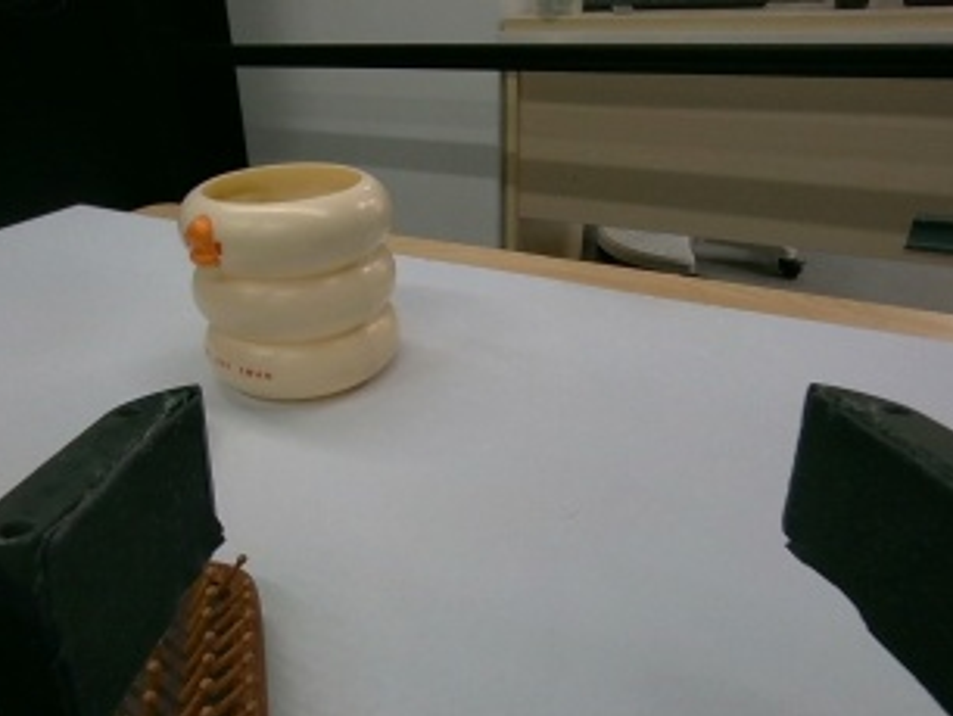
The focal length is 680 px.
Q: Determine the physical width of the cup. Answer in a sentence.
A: That'd be about 95 mm.
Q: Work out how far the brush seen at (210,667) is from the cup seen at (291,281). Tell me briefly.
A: approx 175 mm
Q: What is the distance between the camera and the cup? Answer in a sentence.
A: I'd estimate 309 mm.
